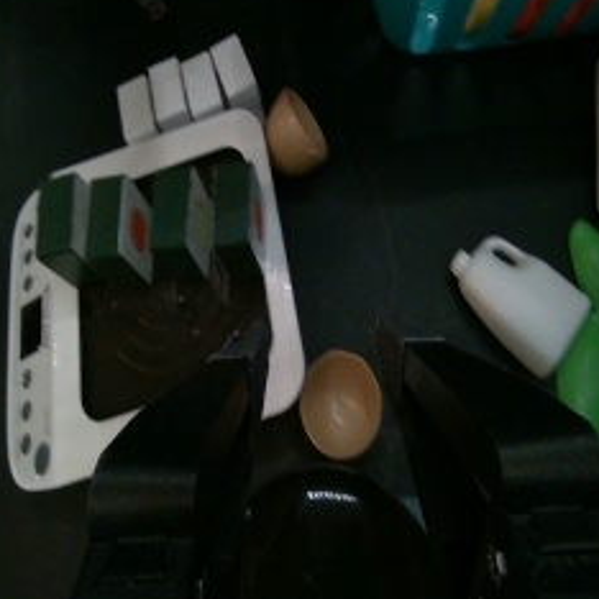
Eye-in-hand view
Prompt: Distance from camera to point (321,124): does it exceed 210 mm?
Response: yes

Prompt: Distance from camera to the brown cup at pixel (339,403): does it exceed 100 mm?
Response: yes

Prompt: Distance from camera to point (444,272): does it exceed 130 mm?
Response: yes

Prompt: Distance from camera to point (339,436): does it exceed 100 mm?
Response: yes

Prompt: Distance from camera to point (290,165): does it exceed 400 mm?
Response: no

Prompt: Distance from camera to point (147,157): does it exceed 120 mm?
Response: yes

